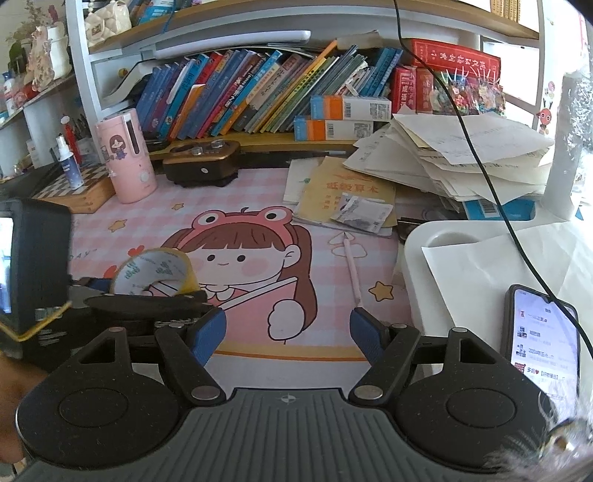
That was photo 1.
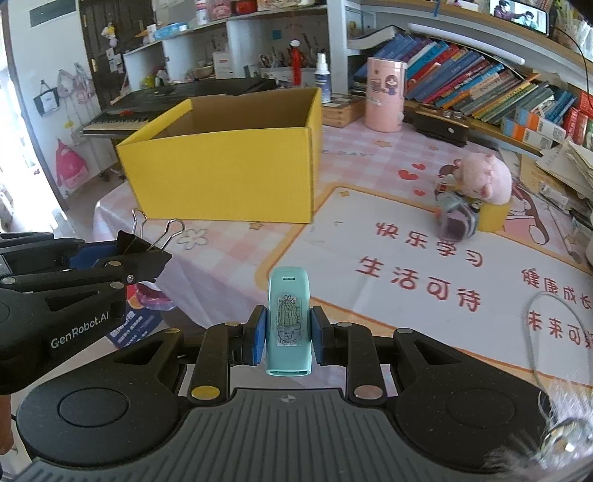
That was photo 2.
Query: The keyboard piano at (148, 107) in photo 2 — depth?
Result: Maybe 83.7 centimetres.
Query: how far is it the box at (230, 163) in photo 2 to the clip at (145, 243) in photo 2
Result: About 15.1 centimetres, straight-line.
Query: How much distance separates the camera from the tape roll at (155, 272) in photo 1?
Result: Looks like 27.4 centimetres.
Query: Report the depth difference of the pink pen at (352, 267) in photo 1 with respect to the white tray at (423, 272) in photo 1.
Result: The pink pen at (352, 267) in photo 1 is 10.2 centimetres farther back.
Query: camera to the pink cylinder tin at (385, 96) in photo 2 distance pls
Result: I'd estimate 48.5 centimetres.
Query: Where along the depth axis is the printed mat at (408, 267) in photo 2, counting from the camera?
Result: Looks like 26.8 centimetres.
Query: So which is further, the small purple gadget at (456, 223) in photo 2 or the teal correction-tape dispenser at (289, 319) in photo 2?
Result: I think the small purple gadget.
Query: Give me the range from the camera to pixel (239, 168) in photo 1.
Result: I'd estimate 48.4 centimetres.
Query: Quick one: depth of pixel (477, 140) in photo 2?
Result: Depth: 53.4 centimetres.
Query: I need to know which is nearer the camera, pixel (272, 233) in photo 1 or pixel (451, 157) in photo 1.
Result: pixel (451, 157) in photo 1
